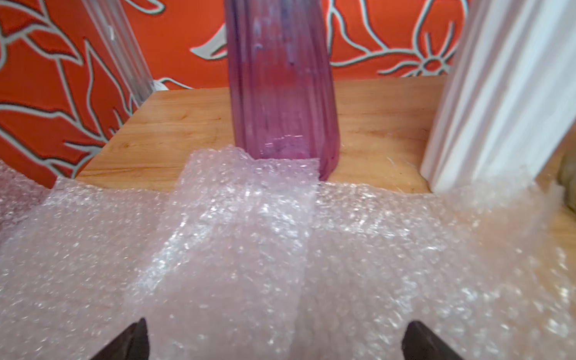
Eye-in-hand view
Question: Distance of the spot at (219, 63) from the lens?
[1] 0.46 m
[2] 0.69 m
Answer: 1

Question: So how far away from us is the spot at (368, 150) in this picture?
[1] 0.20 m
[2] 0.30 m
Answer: 2

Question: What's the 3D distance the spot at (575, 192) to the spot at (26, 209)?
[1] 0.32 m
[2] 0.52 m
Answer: 2

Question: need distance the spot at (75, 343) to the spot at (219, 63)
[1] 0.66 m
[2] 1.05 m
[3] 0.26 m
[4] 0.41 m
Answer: 4

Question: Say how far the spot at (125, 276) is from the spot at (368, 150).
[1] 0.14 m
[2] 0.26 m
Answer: 2

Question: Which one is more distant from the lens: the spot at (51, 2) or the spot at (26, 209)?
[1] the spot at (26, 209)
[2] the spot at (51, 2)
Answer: 2

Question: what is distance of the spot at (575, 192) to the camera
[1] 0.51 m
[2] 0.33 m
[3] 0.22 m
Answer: 3

